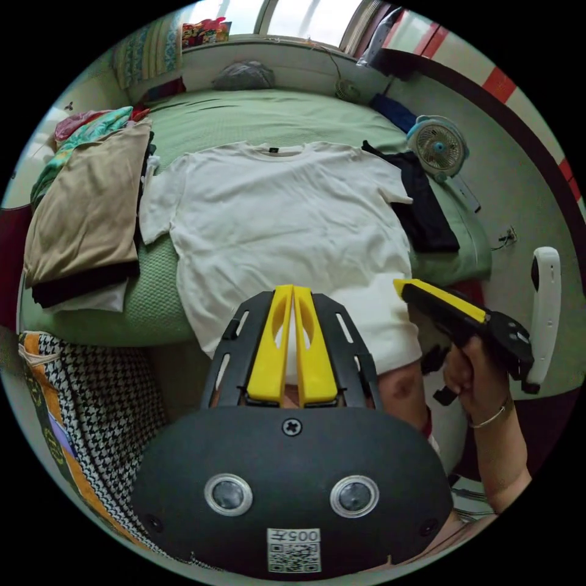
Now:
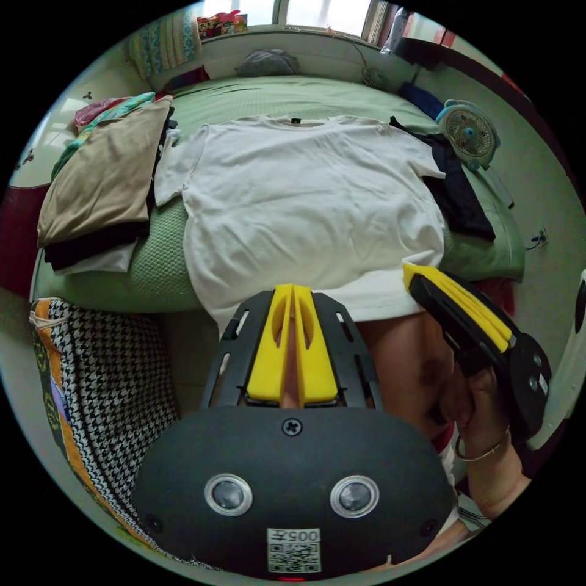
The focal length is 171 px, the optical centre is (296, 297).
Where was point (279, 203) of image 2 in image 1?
[263, 244]
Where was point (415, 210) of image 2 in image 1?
[383, 239]
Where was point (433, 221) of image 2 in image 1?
[399, 247]
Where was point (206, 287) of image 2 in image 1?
[202, 324]
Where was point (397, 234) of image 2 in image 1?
[367, 264]
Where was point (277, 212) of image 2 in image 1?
[262, 253]
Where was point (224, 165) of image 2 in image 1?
[208, 201]
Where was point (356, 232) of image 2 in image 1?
[332, 266]
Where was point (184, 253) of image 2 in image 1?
[178, 293]
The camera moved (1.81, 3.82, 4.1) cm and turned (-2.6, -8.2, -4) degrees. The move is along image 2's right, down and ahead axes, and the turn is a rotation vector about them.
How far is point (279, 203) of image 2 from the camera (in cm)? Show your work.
In image 1: (263, 244)
Lens distortion: too large to triangulate
Estimated depth: about 24.0 cm
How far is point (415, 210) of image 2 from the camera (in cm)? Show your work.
In image 1: (383, 239)
Lens distortion: too large to triangulate
Estimated depth: about 24.5 cm
